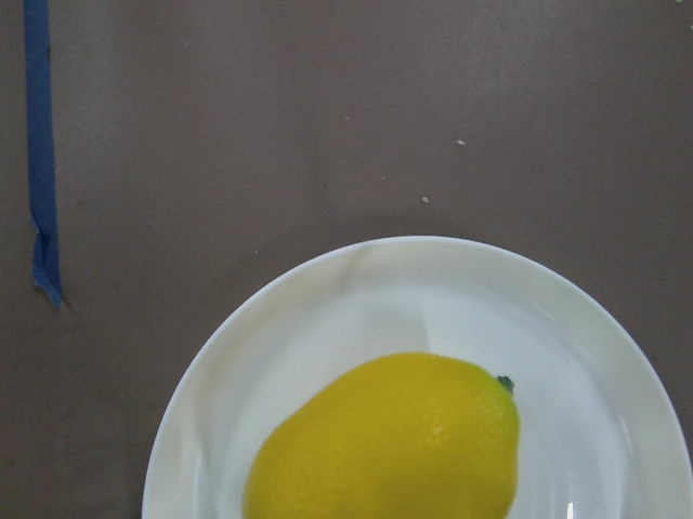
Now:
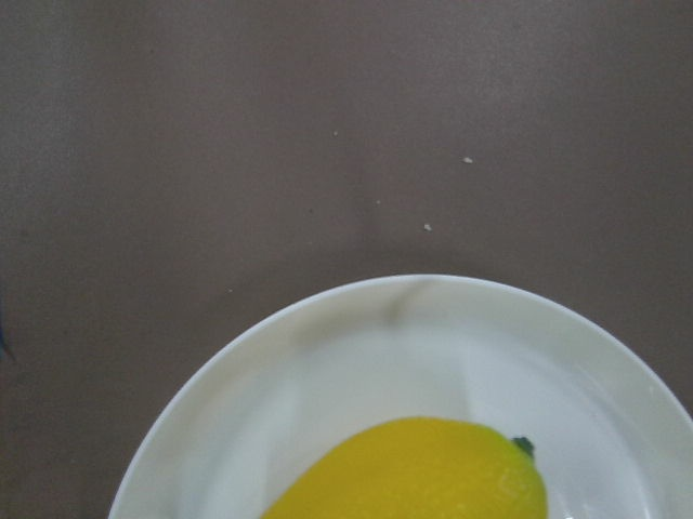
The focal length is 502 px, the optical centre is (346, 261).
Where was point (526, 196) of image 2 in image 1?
[511, 173]
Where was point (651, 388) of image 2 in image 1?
[614, 335]
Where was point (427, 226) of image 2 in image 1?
[425, 199]
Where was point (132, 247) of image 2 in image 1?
[172, 214]
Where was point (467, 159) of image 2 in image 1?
[460, 141]
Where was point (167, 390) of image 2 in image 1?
[201, 336]
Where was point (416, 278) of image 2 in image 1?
[414, 239]
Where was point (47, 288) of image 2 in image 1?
[99, 249]
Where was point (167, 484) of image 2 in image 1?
[203, 411]
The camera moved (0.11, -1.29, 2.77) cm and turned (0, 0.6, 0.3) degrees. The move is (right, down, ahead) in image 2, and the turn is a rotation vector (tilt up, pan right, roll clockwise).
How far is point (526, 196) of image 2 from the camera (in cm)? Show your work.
Same point in image 1: (511, 173)
Lens distortion: small
Without the rotation = (511, 173) rotated by (0, -0.6, -0.3) degrees = (505, 172)
Shift in y = 172 - 196 = -24 px
Pixels from centre = 172 - 261 = -89 px
Depth = (focal length × move down - pixels from centre × move ahead) / shift = (502 × (-1.29) - (-89) × 2.77) / (-24) = (-647.58 - (-246.53)) / (-24) = -401.05 / (-24) = 16.7 cm
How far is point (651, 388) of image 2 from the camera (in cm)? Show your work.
Same point in image 1: (614, 335)
Lens distortion: small
Without the rotation = (614, 335) rotated by (0, -0.6, -0.3) degrees = (608, 333)
Shift in y = 333 - 388 = -55 px
Pixels from centre = 333 - 261 = 72 px
Depth = (focal length × move down - pixels from centre × move ahead) / shift = (502 × (-1.29) - 72 × 2.77) / (-55) = (-647.58 - 199.44) / (-55) = -847.02 / (-55) = 15.4 cm
